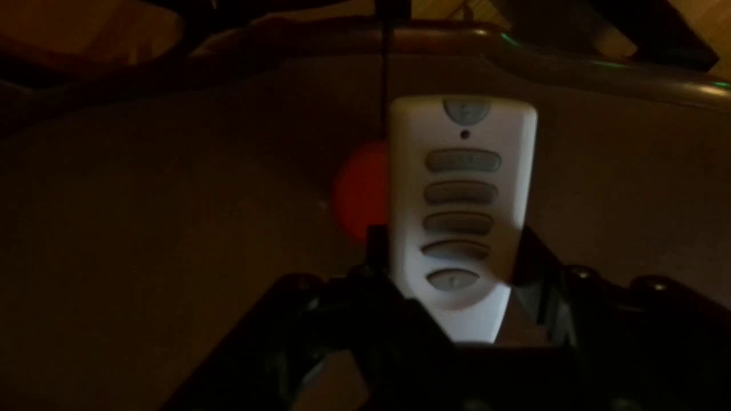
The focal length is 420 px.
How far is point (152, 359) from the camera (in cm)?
28.9
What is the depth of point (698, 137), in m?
0.230
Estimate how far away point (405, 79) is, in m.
0.233
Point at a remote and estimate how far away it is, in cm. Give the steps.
Location: (462, 194)
Endpoints: (389, 216), (523, 220)
Span in the image = √((523 - 389)² + (220 - 216)²) = 134 px
Real span ≈ 4.5 cm
Distance from the camera = focal length · real span / span in the image = 420 · 4.5 / 134 = 14.1 cm
